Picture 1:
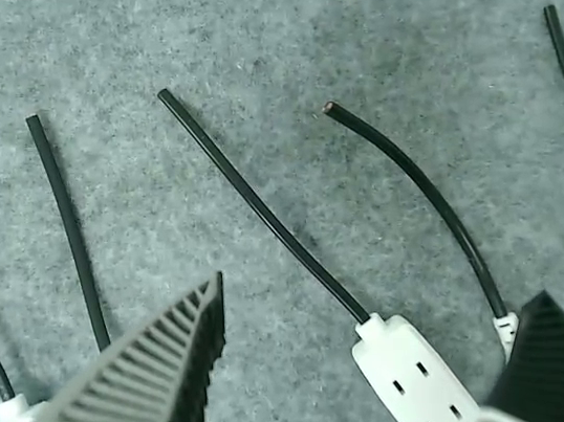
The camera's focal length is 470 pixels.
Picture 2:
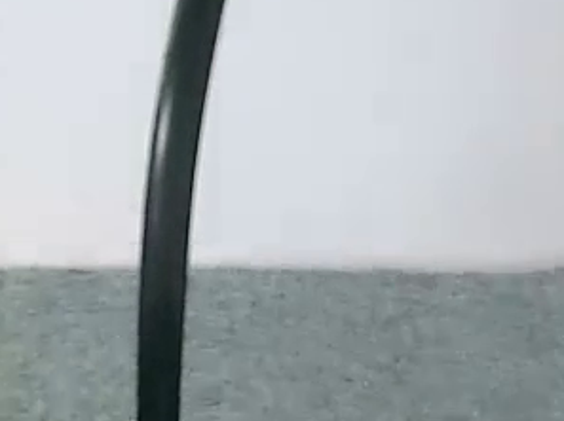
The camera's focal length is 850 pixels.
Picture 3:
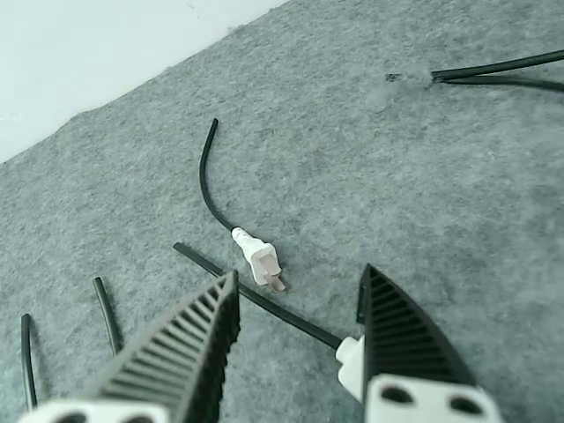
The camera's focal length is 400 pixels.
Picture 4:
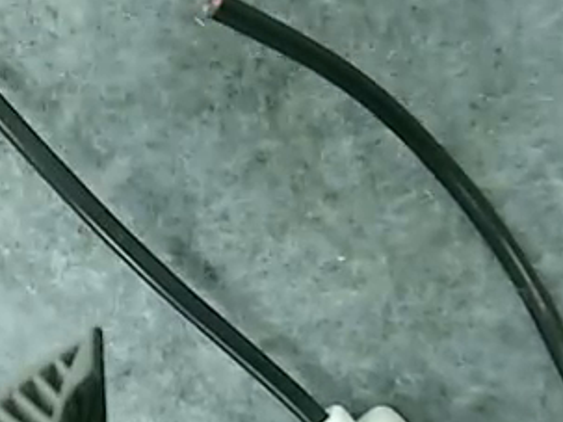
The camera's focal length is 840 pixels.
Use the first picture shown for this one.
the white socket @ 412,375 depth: 18.6 cm.
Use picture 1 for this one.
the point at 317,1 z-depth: 18.5 cm.
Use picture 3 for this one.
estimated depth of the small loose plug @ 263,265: 20.4 cm.
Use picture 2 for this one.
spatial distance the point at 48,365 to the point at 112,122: 13.7 cm.
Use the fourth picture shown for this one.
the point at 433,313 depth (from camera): 18.3 cm.
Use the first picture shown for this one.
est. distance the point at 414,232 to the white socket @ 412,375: 5.6 cm.
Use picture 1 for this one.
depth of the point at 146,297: 20.5 cm.
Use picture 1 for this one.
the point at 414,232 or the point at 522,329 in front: The point at 522,329.
